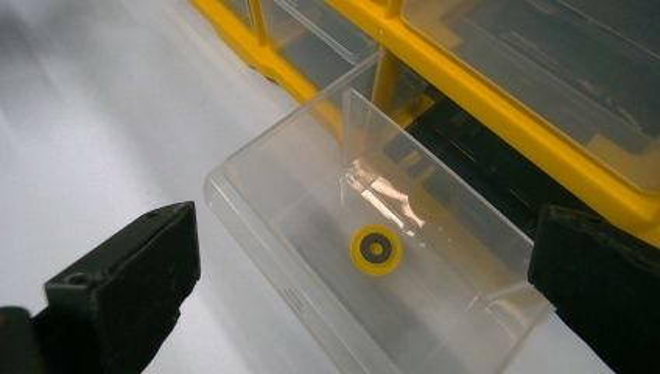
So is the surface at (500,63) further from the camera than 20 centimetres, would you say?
No

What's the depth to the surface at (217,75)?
29 centimetres

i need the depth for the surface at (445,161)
23 centimetres

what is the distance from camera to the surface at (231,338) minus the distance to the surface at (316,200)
-4 centimetres

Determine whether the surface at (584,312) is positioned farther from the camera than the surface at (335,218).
No

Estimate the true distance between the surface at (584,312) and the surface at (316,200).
18 centimetres

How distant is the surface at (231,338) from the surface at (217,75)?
21 centimetres

